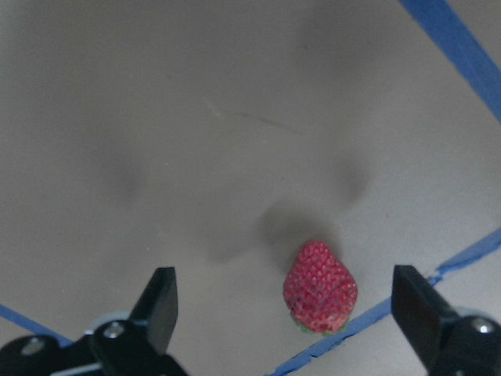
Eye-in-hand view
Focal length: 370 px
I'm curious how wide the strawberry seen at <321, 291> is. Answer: 3.0 cm
